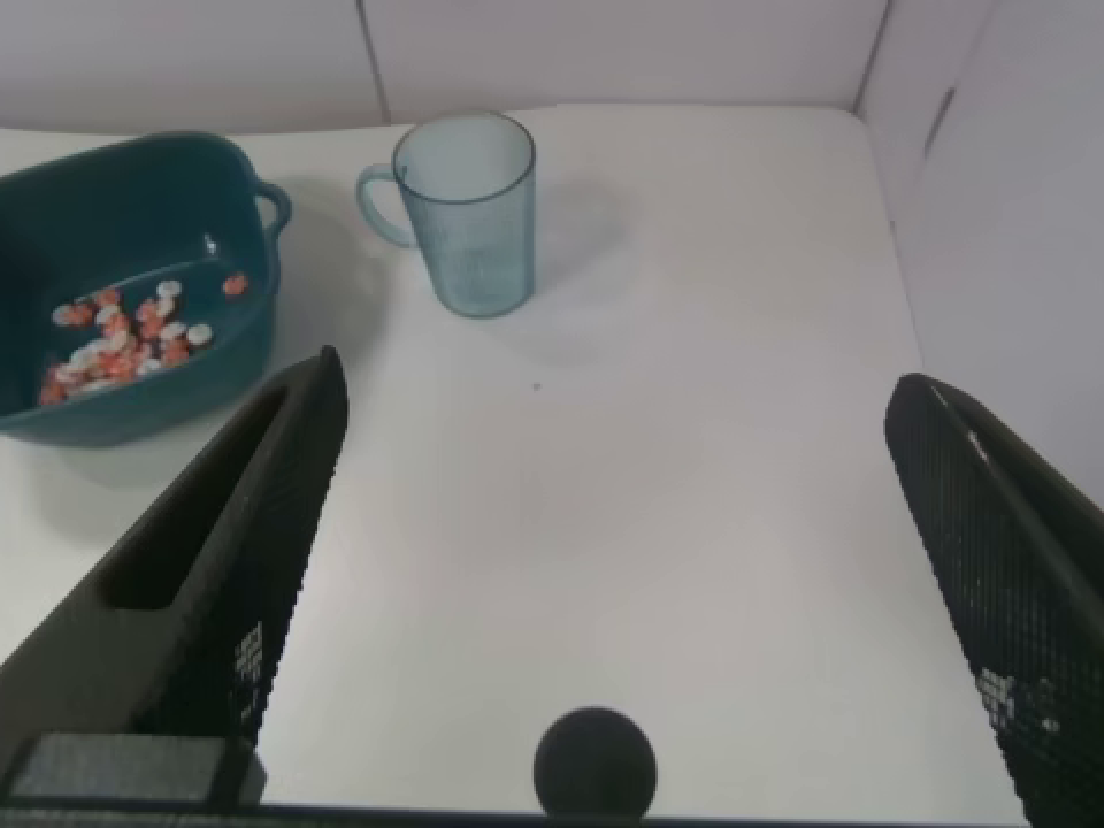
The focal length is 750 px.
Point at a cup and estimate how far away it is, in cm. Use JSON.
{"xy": [470, 217], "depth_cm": 42.4}
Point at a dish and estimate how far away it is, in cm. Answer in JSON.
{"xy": [83, 281], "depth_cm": 53.4}
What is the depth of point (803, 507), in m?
0.426
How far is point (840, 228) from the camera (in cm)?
54.3
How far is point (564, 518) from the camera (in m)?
0.429
